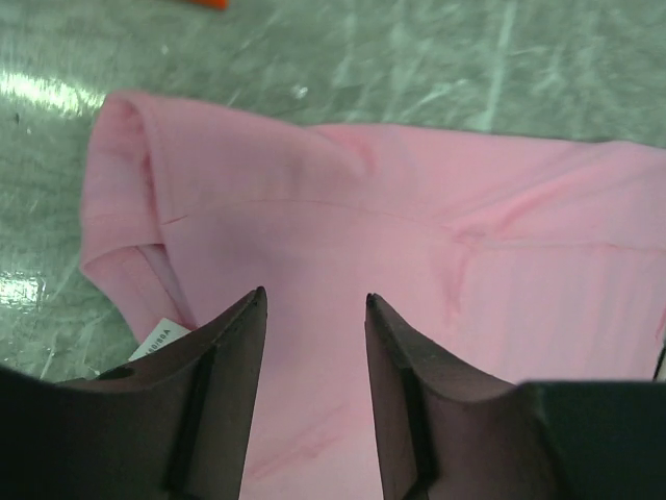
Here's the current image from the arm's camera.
Compare the depth of the point at <51, 269> and the point at <631, 114>; which is closer to the camera? Answer: The point at <51, 269>.
Quick one: depth of the point at <396, 180>? Answer: 0.264 m.
So how far away from us is the point at <224, 428> in this picture? Answer: 0.093 m.
how far away is the point at <51, 269> from the point at <396, 180> Answer: 0.196 m.
How far does the camera sit from the point at <135, 479>? Answer: 0.059 m.
What depth would a depth sensor at the camera report for the point at <117, 258>? Answer: 0.192 m.
What's the depth of the point at <144, 482> in this frame? Answer: 0.061 m.
